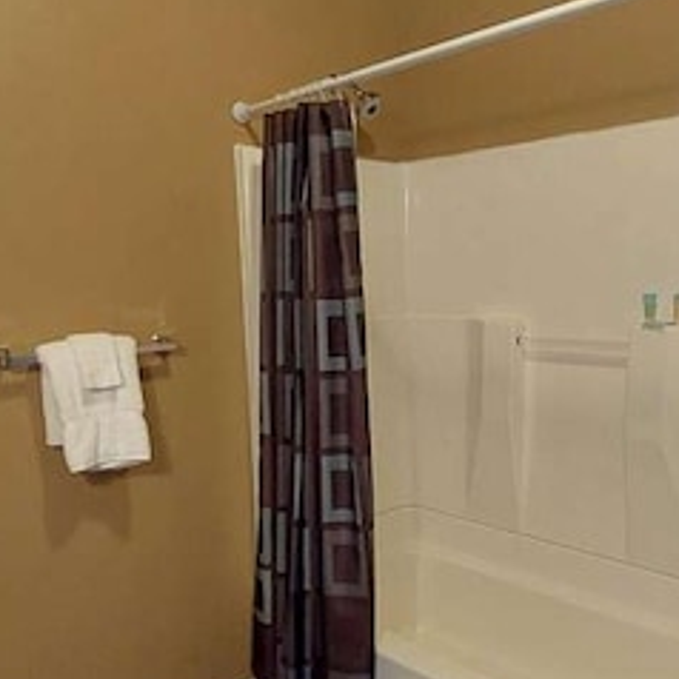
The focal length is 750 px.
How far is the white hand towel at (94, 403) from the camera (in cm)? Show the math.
Endpoints: (87, 332), (104, 472)
Physical span ≈ 34.6 cm
Apparent span = √((104 - 87)² + (472 - 332)²) = 141 px
Distance = focal length × physical span / apparent span = 750 × 34.6 / 141 = 184.0 cm
